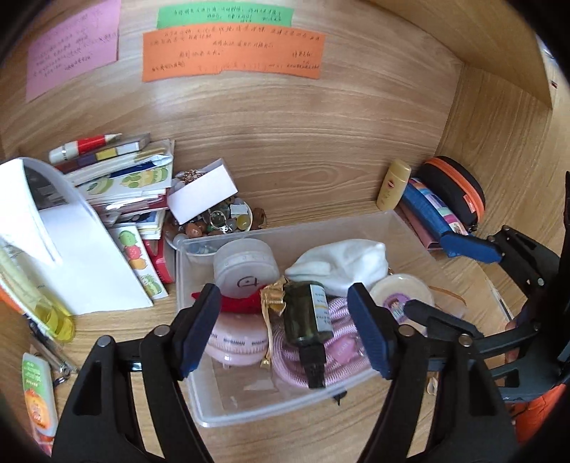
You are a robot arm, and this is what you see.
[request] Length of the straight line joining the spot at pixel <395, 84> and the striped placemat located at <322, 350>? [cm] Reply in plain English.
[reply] There isn't a striped placemat in this view.
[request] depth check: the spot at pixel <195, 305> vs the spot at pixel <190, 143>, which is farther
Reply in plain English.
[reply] Given the spot at pixel <195, 305> and the spot at pixel <190, 143>, the farther one from the lens is the spot at pixel <190, 143>.
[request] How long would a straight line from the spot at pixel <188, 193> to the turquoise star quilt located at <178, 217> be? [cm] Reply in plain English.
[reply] I'd need a view that shows the turquoise star quilt, and this one doesn't.
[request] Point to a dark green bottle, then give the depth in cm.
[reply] <307, 320>, 16.3 cm
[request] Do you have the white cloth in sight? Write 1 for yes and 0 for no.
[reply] 1
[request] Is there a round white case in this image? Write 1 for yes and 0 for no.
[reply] 1
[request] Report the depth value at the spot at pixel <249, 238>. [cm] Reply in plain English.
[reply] From where the picture was taken, the spot at pixel <249, 238> is about 21.1 cm away.
